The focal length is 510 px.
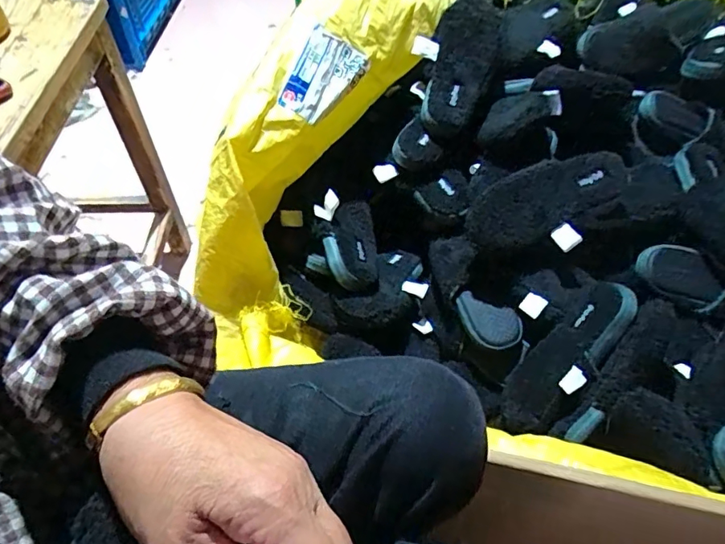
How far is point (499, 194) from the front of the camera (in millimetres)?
710

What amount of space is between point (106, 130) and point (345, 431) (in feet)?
4.325

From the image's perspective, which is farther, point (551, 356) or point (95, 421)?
point (551, 356)

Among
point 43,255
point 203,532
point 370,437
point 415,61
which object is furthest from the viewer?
point 415,61

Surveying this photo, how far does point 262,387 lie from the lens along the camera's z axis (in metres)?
0.321

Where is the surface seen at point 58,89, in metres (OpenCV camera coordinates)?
(-0.330, -0.197, 0.542)

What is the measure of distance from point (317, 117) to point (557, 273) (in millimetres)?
388

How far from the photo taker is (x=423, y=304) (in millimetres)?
776

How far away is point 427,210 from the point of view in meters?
0.807

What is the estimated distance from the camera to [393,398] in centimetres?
29.7

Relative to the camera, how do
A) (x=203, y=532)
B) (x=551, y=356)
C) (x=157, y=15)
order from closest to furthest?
(x=203, y=532), (x=551, y=356), (x=157, y=15)

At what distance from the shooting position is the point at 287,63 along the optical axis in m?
0.680

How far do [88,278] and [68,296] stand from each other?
0.47 inches

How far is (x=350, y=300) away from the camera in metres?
0.717

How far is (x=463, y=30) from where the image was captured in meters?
0.811

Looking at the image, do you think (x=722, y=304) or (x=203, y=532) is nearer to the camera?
(x=203, y=532)

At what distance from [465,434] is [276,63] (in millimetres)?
554

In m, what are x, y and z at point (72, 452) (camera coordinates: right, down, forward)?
(-0.183, 0.114, 0.308)

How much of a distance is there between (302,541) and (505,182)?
0.610 meters

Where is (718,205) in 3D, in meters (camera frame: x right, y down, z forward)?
(0.482, -0.089, 0.714)

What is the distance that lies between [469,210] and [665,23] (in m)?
0.465

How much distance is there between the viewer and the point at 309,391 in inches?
12.23

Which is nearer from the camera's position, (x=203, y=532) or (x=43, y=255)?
(x=203, y=532)
